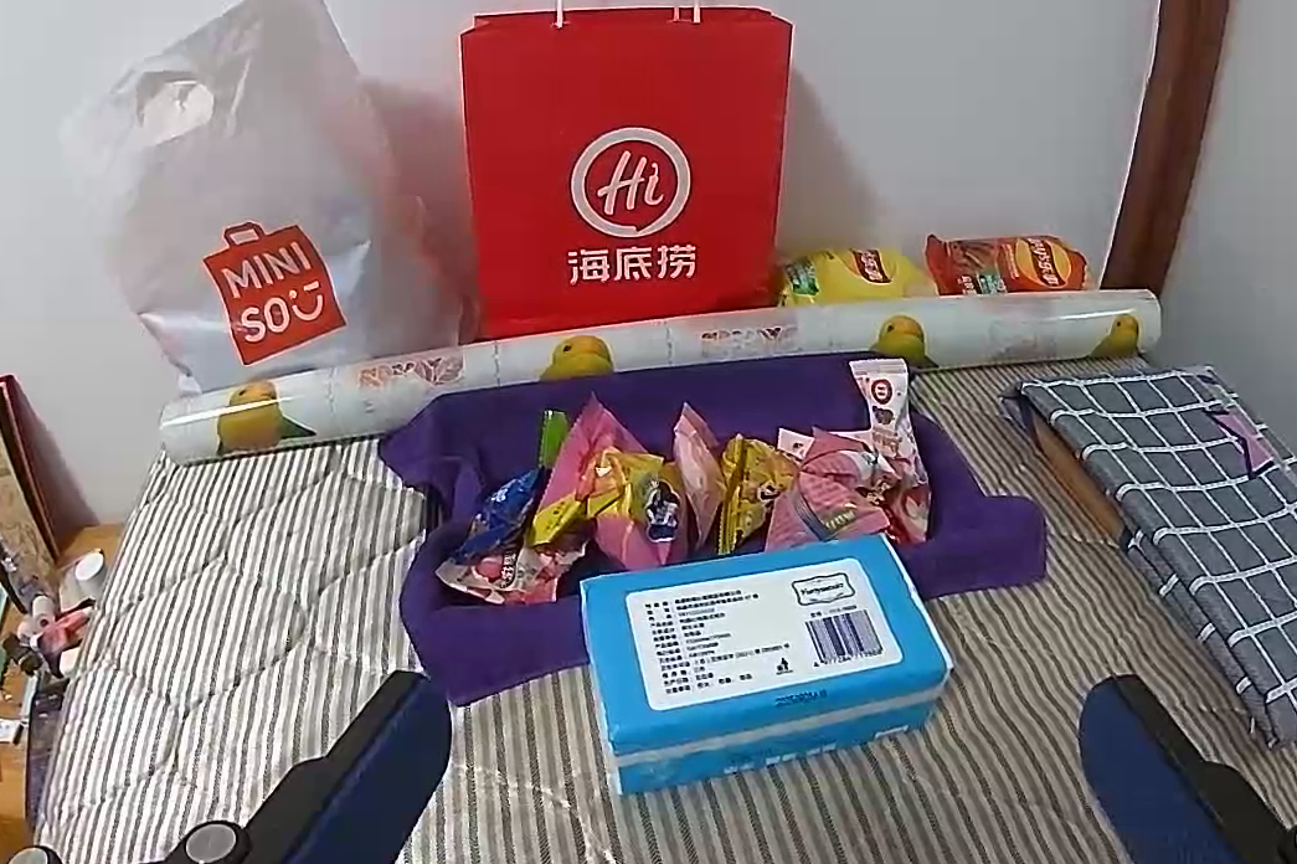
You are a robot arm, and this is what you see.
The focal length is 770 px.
Sliding the purple towel at x=983, y=536 straight sideways out of the frame, which way is the longer trip, left or right?
left
If the photo were rotated 360 degrees, which side would the yellow chip bag at x=852, y=277 end up on, right or left?
right
